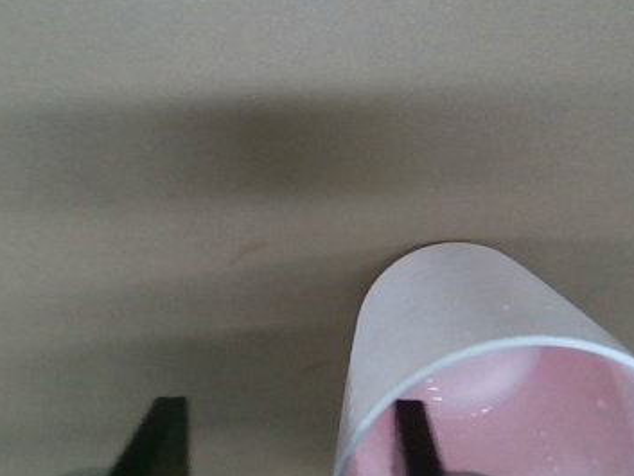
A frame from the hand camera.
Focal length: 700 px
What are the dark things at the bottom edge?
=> They are the gripper's fingers.
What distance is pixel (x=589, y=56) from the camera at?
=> 0.188 m
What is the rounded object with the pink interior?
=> It looks like a cup.
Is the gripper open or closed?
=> Open
